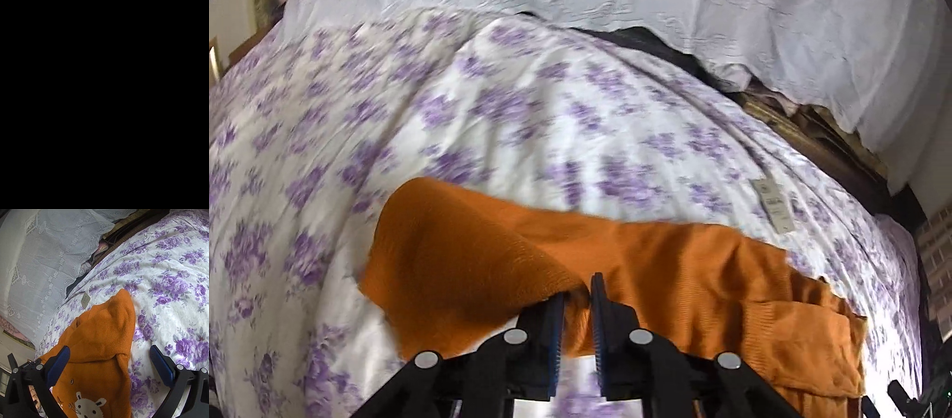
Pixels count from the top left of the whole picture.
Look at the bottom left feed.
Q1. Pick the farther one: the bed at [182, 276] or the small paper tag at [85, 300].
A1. small paper tag

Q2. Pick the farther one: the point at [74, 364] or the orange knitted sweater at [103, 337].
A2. point at [74, 364]

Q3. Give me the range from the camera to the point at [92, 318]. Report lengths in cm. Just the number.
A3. 23.2

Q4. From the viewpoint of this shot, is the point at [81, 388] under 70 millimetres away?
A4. no

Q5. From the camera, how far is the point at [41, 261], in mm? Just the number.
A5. 534

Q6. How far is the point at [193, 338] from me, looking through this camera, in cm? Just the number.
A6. 7.0

